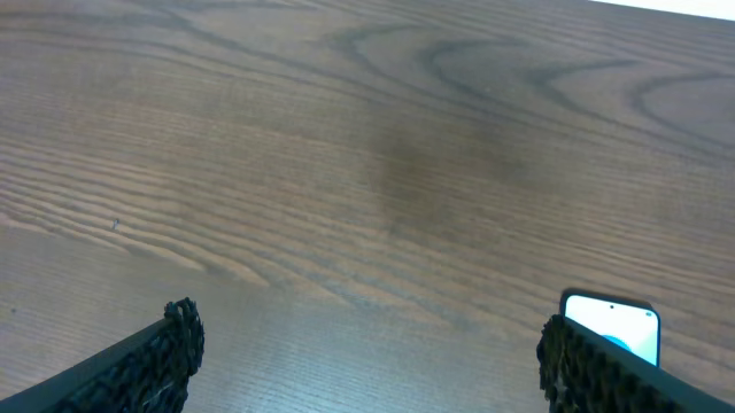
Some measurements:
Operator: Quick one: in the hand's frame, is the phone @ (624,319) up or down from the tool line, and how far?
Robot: 14.0 cm down
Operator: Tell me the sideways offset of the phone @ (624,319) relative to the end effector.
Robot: 20.4 cm to the right
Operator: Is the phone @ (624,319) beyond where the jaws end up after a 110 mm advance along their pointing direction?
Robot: yep
